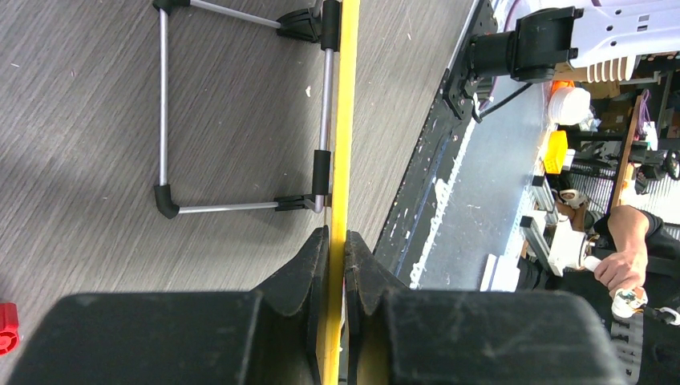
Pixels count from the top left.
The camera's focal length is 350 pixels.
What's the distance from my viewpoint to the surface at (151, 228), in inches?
approx. 9.8 inches
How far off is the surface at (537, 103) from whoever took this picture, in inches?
approx. 32.7 inches
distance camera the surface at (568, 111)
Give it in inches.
approx. 35.1 inches
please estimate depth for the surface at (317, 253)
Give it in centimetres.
approx. 11.4 centimetres
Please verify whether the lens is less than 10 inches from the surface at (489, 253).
no
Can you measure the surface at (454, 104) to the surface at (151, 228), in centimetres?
approx. 44.4 centimetres
